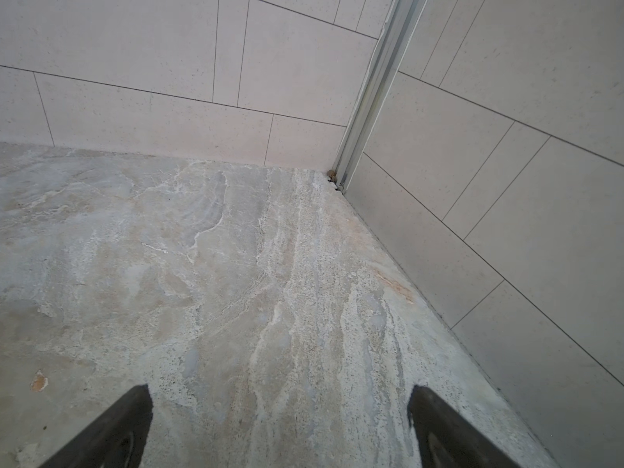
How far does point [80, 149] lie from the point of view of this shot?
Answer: I'd estimate 327 mm.
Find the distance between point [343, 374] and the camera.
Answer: Approximately 208 mm.
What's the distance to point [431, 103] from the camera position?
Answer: Roughly 365 mm from the viewpoint.
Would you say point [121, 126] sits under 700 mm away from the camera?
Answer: Yep.
